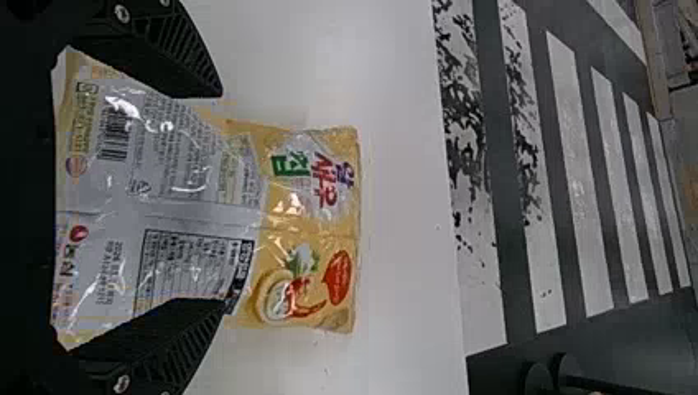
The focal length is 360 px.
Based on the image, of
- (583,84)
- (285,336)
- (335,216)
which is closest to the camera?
(335,216)

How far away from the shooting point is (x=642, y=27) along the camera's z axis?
5104mm

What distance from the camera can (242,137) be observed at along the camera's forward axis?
0.878ft

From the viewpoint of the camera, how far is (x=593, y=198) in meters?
2.920

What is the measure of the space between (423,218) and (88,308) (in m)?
0.355

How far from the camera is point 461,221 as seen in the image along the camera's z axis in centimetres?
175.8

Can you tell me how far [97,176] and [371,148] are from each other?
281mm

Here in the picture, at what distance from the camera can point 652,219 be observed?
3.910m

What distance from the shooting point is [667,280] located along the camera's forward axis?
388.0 centimetres

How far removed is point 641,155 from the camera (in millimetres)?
4058

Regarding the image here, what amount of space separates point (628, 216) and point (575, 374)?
77.51 inches

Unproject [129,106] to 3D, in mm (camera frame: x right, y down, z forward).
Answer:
(-134, -54, 211)

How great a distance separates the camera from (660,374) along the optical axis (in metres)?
3.230

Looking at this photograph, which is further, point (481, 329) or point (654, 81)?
point (654, 81)

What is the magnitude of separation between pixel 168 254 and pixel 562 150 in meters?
3.006

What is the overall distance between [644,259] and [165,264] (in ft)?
14.704

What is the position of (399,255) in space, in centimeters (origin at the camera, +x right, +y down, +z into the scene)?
(5.2, 7.1, 42.2)

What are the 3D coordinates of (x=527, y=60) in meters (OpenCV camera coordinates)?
(1.242, -0.977, 2.551)

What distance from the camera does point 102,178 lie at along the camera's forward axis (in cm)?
20.3

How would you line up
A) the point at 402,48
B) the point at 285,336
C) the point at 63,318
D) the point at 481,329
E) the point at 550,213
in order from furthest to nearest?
the point at 550,213, the point at 481,329, the point at 402,48, the point at 285,336, the point at 63,318

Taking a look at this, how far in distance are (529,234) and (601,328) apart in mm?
1154

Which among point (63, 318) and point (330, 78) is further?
point (330, 78)
